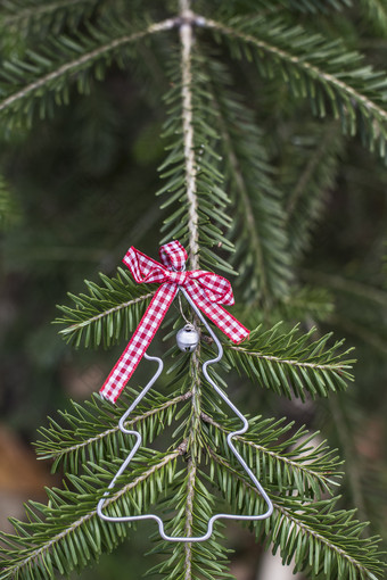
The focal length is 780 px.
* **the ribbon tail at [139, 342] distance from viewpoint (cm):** 29.6
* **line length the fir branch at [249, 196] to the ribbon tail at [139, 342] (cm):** 12.6
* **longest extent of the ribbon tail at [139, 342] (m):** 0.050
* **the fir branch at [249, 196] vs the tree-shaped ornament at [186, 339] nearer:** tree-shaped ornament
